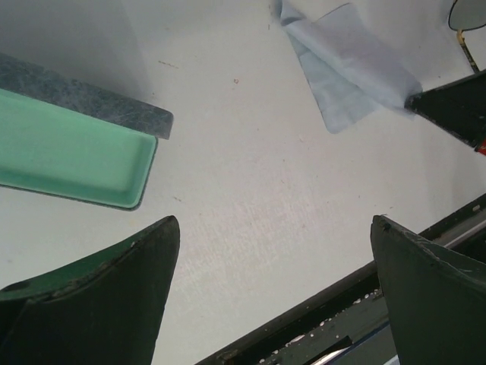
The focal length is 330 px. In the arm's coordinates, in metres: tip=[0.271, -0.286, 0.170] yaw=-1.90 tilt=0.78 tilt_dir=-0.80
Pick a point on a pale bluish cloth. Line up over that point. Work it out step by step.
Pale bluish cloth: at (360, 80)
Spot straight below the gripper: (203, 170)
Error right in the picture ≈ 0.163 m
Error up in the picture ≈ 0.083 m
Picture right, in the arm's axes = (cos(yaw), sin(yaw)) = (cos(-1.90), sin(-1.90)) = (-0.323, -0.946)
Picture up, in the arm's axes = (-sin(yaw), cos(yaw)) = (0.946, -0.323)
Move = error right · picture right + error up · picture up = 0.163 · (-0.323, -0.946) + 0.083 · (0.946, -0.323) = (0.026, -0.181) m
Goal = tip + move = (0.271, -0.286) + (0.026, -0.181) = (0.297, -0.467) m
Length of the move = √(0.026² + (-0.181)²) = 0.183 m
Lined up already (within 0.02 m)? 0.183 ≥ 0.02, so no
